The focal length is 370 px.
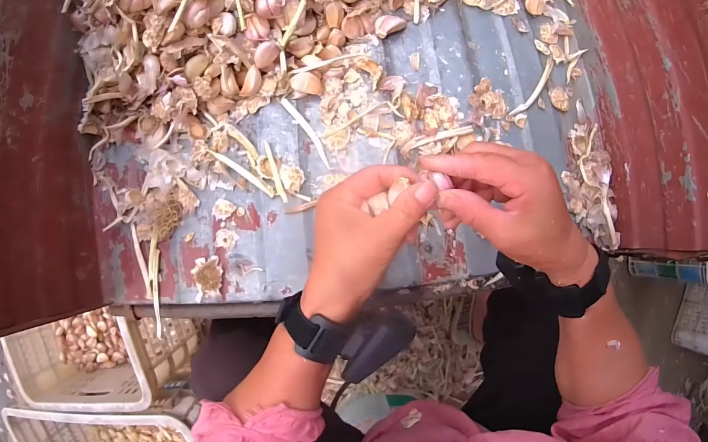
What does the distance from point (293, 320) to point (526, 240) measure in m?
0.17

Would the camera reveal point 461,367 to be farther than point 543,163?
Yes

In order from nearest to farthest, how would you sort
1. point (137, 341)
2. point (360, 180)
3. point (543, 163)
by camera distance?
point (543, 163) → point (360, 180) → point (137, 341)

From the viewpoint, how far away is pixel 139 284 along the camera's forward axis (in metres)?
0.34

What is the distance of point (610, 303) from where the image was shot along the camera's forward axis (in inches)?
9.29

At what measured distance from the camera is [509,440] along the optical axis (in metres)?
0.26

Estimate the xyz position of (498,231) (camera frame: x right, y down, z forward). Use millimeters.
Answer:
(92, 8, 225)

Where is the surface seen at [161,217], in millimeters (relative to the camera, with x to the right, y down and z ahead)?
(-186, -1, 323)

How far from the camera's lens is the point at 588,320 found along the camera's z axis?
9.53 inches

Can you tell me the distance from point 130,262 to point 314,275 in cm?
22.3

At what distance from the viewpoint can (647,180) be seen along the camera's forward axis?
0.29m

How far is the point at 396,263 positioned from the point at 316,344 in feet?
0.40

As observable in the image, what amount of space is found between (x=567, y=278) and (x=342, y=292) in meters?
0.16

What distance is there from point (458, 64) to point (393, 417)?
17.23 inches

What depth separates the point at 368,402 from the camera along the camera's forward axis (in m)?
0.69

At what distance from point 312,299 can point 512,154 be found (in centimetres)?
16.8

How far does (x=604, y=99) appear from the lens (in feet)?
1.11

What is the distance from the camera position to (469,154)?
0.23 metres

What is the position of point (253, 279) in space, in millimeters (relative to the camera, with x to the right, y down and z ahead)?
(-94, 56, 336)

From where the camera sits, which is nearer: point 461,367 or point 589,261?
point 589,261

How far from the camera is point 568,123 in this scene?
361 millimetres

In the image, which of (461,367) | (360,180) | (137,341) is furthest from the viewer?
(461,367)
